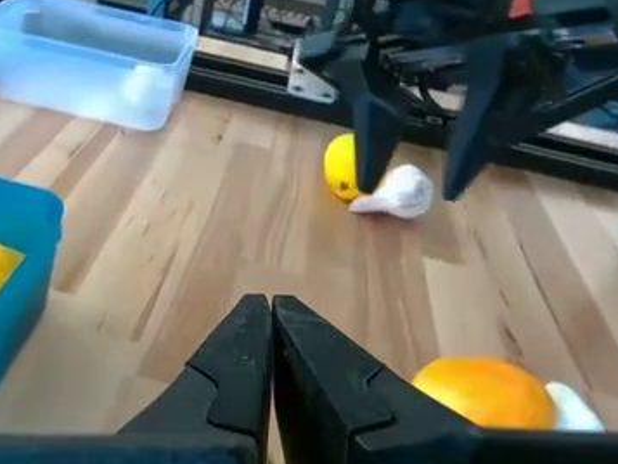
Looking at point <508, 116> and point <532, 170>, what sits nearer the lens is point <508, 116>.
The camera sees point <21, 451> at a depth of 3 cm.
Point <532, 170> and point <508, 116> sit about 34 cm from each other.
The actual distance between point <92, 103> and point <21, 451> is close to 49 cm.
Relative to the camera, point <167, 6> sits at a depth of 156 cm.
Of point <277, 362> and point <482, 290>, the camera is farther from point <482, 290>.
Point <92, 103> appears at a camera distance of 47 cm.
